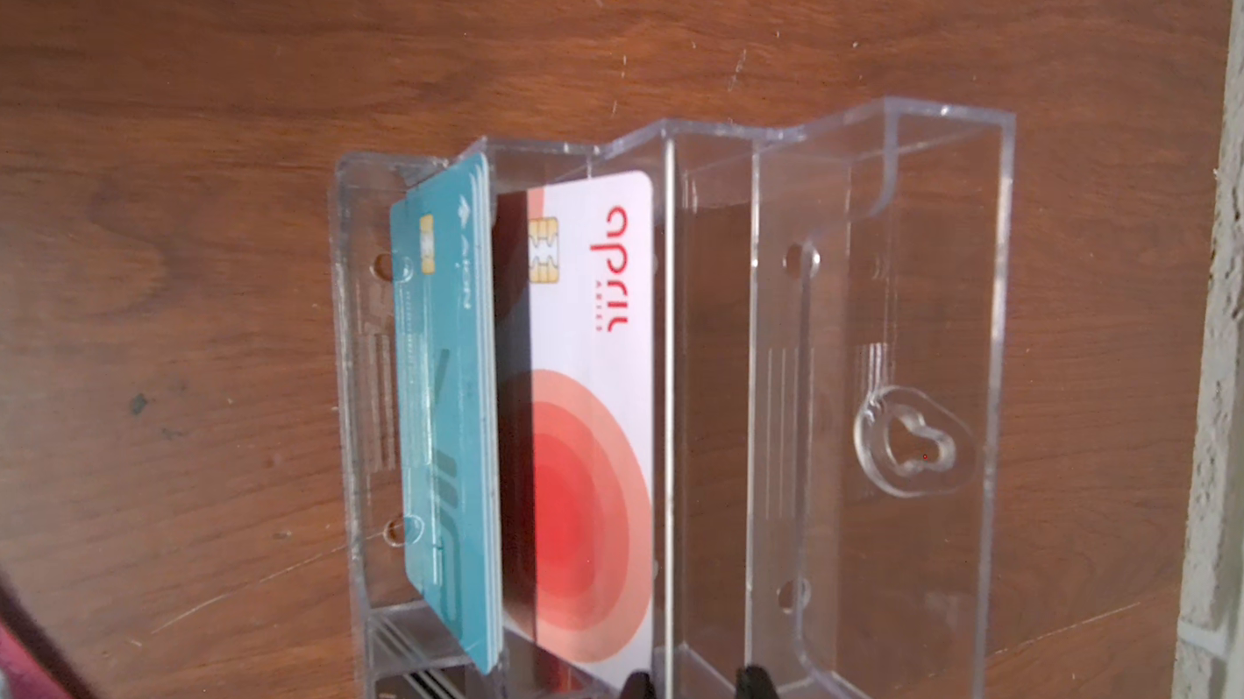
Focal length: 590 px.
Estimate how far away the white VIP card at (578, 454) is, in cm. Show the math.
True size ~ 8.2 cm
Edge pixels: (573, 182), (582, 668)
Apparent size = sqrt((582 - 573)**2 + (668 - 182)**2) = 486 px
Depth = focal length * true size / apparent size = 590 * 8.2 / 486 = 10.0 cm
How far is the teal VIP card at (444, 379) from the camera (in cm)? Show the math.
True size ~ 8.5 cm
Edge pixels: (440, 173), (451, 630)
Apparent size = sqrt((451 - 440)**2 + (630 - 173)**2) = 457 px
Depth = focal length * true size / apparent size = 590 * 8.5 / 457 = 11.0 cm
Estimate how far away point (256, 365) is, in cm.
13.6
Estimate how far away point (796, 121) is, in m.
0.188
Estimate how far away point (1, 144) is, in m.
0.116
